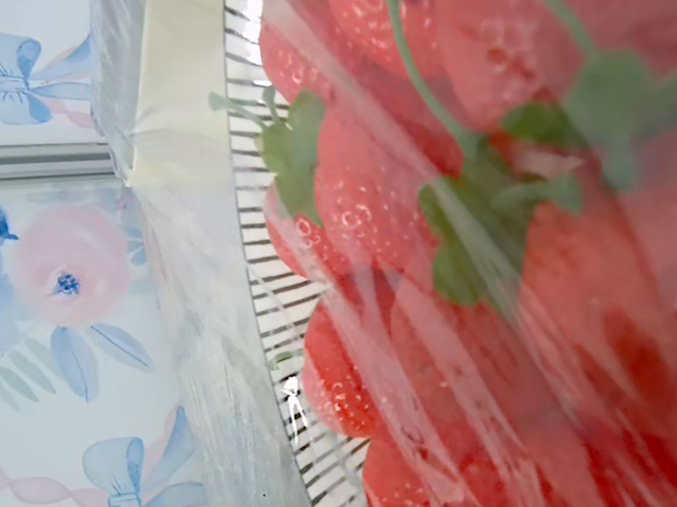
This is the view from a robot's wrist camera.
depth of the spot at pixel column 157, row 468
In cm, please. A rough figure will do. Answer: 75 centimeters.
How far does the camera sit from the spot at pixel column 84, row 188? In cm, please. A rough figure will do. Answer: 85 centimeters.
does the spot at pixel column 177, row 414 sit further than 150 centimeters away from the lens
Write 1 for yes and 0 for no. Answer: 0
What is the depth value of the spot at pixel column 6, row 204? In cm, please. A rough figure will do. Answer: 82 centimeters.
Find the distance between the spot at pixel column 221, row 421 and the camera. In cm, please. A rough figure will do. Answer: 53 centimeters.
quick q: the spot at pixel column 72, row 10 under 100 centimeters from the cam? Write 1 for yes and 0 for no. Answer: 1
